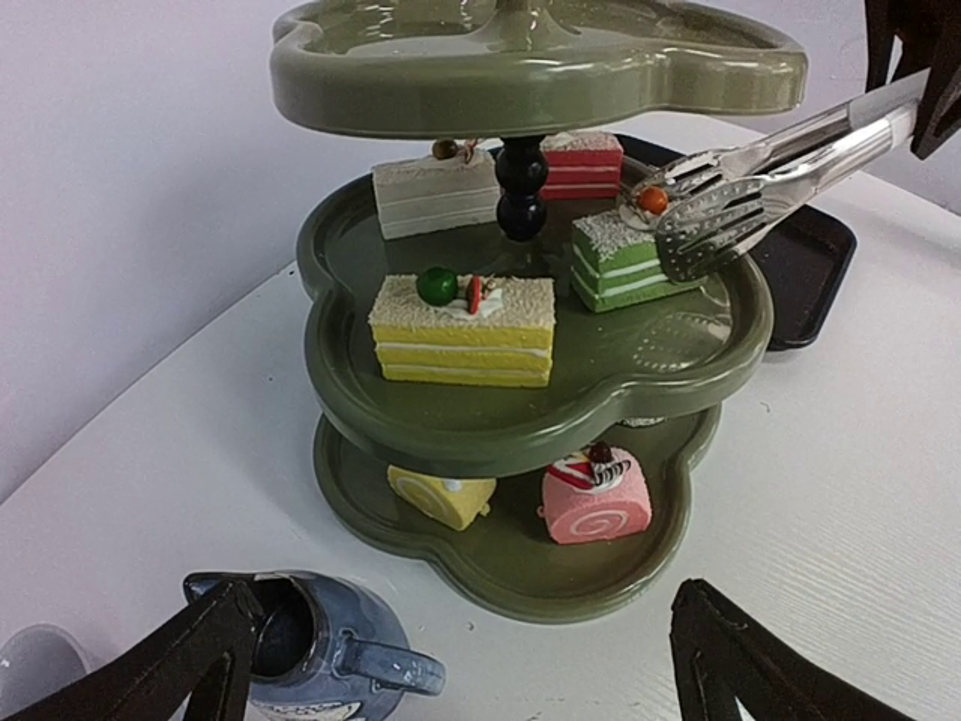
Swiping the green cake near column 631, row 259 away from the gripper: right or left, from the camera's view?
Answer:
right
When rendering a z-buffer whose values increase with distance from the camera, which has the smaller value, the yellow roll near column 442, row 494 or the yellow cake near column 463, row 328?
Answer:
the yellow cake
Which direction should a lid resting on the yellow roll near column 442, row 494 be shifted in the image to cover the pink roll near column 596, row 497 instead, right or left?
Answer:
right
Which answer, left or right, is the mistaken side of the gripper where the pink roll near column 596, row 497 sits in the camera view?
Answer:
left
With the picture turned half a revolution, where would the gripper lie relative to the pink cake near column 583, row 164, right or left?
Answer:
right
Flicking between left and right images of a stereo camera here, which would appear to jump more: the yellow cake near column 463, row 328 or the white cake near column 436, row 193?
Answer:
the yellow cake
